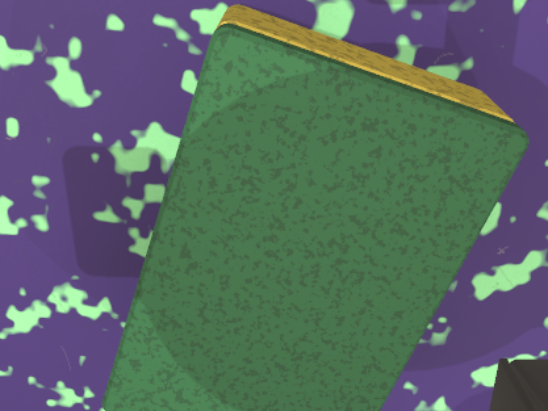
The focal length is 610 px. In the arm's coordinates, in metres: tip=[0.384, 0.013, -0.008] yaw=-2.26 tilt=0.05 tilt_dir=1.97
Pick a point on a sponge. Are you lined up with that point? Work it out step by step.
Sponge: at (304, 240)
Going straight down, the gripper lands at: (219, 251)
Gap right in the picture ≈ 0.016 m
Gap up in the picture ≈ 0.003 m
Picture right, in the arm's axes = (cos(yaw), sin(yaw)) = (cos(-2.26), sin(-2.26)) = (-0.636, -0.772)
Picture up, in the arm's axes = (-sin(yaw), cos(yaw)) = (0.772, -0.636)
Move = gap right × picture right + gap up × picture up = 0.016 × (-0.636, -0.772) + 0.003 × (0.772, -0.636) = (-0.008, -0.014) m
Target = tip + move = (0.384, 0.013) + (-0.008, -0.014) = (0.376, -0.001) m
Distance to move = √((-0.008)² + (-0.014)²) = 0.016 m
Lined up (within 0.02 m)? 0.016 < 0.02, so yes
